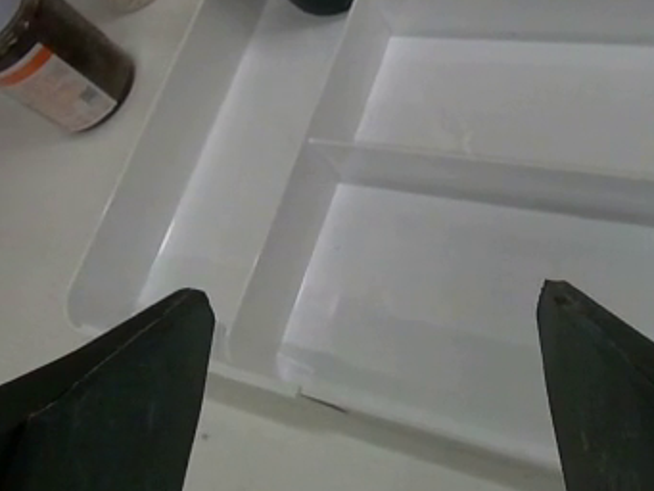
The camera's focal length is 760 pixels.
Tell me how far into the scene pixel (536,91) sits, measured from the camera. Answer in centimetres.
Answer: I'd estimate 31.9 cm.
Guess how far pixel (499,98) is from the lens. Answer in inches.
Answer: Roughly 12.8 in from the viewpoint.
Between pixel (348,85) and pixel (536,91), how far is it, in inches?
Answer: approx 3.4 in
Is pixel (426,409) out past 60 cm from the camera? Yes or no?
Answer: No.
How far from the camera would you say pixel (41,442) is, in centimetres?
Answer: Approximately 8.5 cm.
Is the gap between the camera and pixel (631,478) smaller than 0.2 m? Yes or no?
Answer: Yes.
